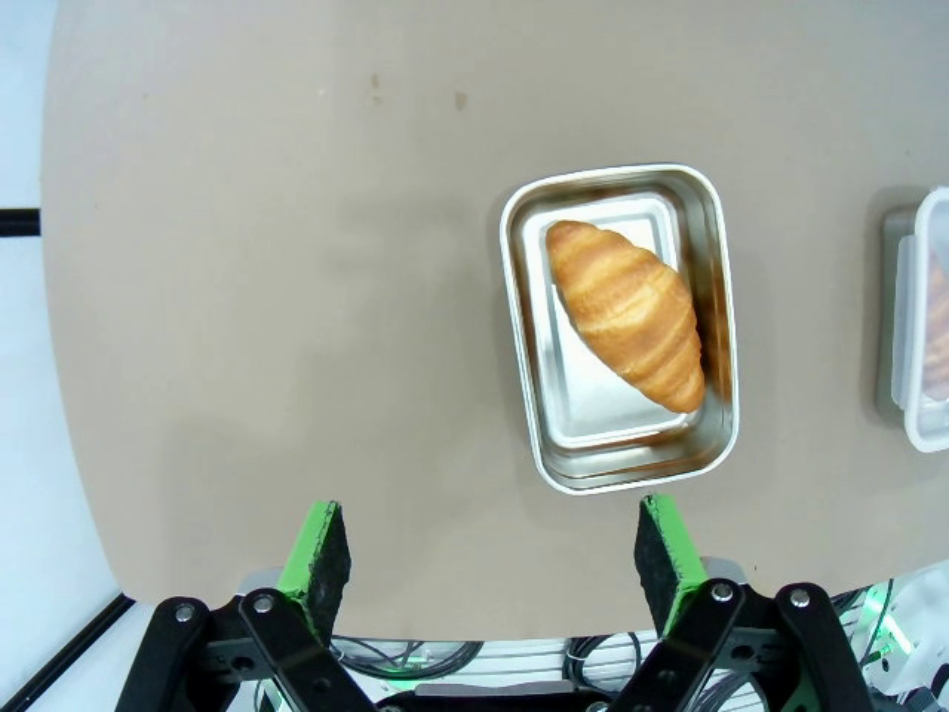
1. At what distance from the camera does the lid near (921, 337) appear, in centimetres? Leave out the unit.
27.4
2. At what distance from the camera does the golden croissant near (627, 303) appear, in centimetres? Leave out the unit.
29.2
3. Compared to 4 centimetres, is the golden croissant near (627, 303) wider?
yes
